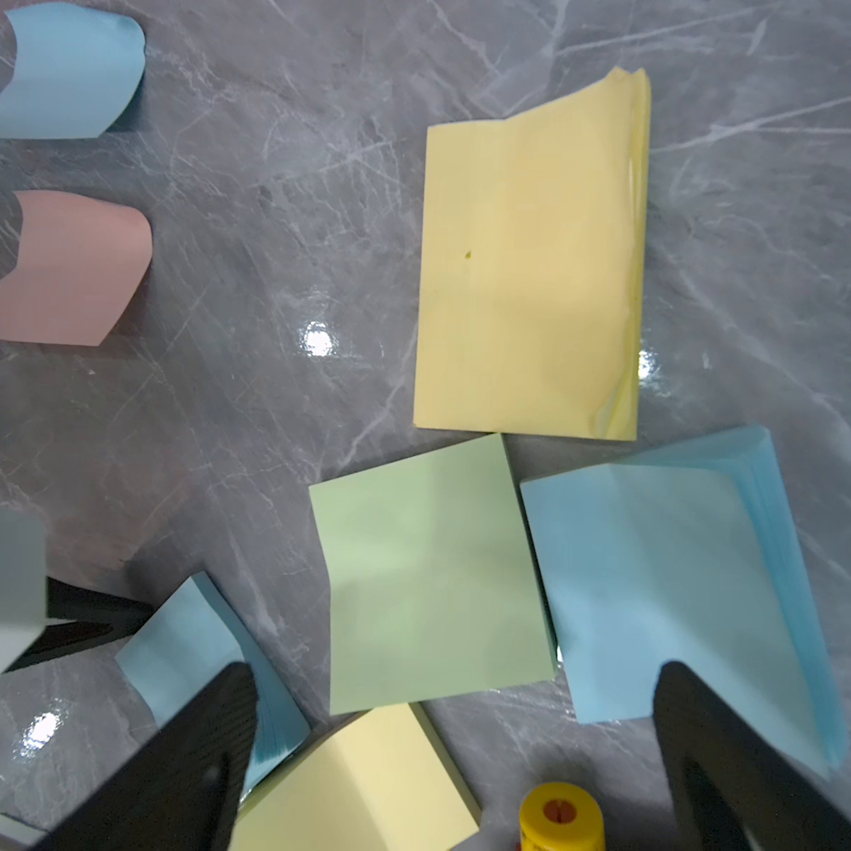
[request] In the image from the wrist camera, what shift lines the gripper up on the top yellow page @ (534, 190)?
A) 0.024 meters to the right, 0.080 meters down
B) 0.024 meters to the right, 0.080 meters up
C) 0.024 meters to the left, 0.080 meters up
D) 0.024 meters to the left, 0.080 meters down
[reply] B)
[request] Looking at this frame, should the TCP go left to align with the blue page @ (66, 96)?
A) No
B) Yes
[reply] B)
[request] The gripper should point straight at the pink page @ (84, 252). How far must it move in each in-plane direction?
A) 0.169 meters to the left, 0.053 meters down
B) 0.169 meters to the right, 0.053 meters up
C) 0.169 meters to the right, 0.053 meters down
D) 0.169 meters to the left, 0.053 meters up
[reply] D)
[request] In camera terms, does the TCP go up or down to point at the blue page @ (66, 96)?
A) up
B) down
[reply] A)
[request] By how much should the gripper move forward to bring its tips level with the blue page @ (66, 96)?
A) 0.419 meters
B) 0.284 meters
C) 0.130 meters
D) 0.192 meters
[reply] D)
